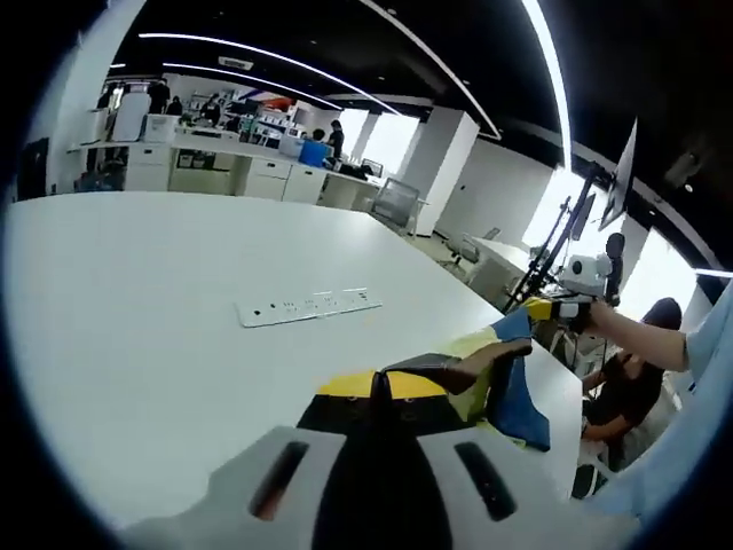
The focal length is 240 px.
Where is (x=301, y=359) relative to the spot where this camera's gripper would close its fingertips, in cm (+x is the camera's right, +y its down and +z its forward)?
(-10.0, 7.1, 17.2)

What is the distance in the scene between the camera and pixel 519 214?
162.05 inches

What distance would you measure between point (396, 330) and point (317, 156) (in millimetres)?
2312

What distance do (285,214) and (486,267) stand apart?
86.29 inches

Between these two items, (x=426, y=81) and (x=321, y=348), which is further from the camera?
(x=426, y=81)

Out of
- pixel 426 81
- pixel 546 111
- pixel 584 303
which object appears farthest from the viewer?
pixel 426 81

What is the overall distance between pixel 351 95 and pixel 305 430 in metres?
7.099

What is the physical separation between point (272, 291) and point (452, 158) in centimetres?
442.9

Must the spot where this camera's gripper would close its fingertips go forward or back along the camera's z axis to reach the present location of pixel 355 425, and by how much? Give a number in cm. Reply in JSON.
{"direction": "back", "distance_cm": 5.5}

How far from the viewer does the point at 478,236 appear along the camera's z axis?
4685 millimetres

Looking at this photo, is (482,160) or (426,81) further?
(482,160)

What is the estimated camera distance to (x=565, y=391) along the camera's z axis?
1.438 ft

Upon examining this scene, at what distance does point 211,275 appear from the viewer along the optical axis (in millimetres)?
348

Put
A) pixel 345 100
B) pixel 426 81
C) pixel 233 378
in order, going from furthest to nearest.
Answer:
pixel 345 100, pixel 426 81, pixel 233 378

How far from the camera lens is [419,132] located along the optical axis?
4913mm

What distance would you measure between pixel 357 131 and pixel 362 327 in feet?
22.105

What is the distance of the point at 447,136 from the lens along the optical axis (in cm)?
375.9

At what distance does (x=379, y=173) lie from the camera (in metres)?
4.380

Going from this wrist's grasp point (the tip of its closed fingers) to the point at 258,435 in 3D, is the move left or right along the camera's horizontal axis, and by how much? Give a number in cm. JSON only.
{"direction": "left", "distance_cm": 11.9}

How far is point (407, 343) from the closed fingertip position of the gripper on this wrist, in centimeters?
31.0

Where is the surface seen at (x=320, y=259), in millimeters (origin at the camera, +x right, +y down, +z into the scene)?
(-139, -21, 565)

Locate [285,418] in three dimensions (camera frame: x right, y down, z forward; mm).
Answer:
(-100, 163, 211)

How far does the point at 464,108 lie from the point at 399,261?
434.0 cm

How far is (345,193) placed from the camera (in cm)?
301.1

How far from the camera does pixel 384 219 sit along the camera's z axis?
2819mm

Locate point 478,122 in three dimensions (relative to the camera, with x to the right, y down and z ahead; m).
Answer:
(1.968, -2.889, 3.834)

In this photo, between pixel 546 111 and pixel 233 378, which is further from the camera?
pixel 546 111
